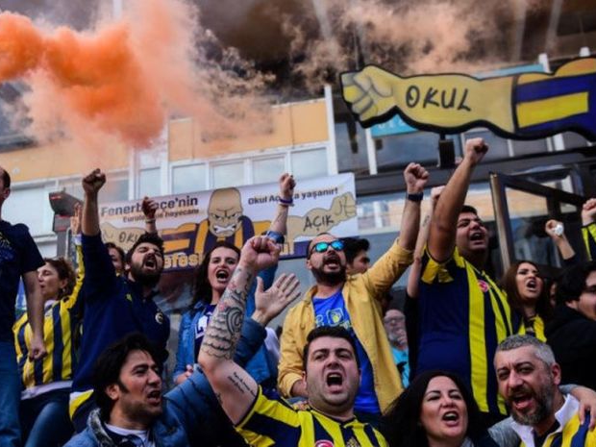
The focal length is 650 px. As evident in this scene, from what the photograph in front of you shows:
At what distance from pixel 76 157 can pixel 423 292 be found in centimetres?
935

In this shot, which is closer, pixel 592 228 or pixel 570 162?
pixel 592 228

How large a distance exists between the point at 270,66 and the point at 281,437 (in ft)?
30.6

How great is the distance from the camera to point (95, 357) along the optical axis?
3.37 meters

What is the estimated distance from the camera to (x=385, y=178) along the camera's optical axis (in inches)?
283

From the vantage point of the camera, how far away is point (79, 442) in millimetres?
2528

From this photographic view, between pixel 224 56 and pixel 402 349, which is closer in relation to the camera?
pixel 402 349

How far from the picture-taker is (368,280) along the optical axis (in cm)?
383

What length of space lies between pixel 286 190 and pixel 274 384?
1.16m

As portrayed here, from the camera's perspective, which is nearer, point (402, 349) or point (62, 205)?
point (402, 349)

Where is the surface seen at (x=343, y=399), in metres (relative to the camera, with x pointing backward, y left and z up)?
(-2.69, -0.19, -0.73)

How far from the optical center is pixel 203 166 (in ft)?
35.8

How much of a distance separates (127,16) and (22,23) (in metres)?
2.41

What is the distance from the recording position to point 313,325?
11.9 feet

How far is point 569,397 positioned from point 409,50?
8402 millimetres

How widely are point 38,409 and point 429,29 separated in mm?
8515

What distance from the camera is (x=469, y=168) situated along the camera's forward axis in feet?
10.5

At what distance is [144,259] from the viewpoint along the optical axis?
4003mm

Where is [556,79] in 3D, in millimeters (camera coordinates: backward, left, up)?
(-6725, -2663, 1488)

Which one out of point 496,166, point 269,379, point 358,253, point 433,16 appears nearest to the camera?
point 269,379

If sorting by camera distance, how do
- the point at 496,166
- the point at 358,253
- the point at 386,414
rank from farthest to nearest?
1. the point at 496,166
2. the point at 358,253
3. the point at 386,414

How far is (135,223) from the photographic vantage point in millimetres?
7184

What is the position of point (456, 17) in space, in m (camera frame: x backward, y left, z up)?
(-10.32, -2.51, 3.27)
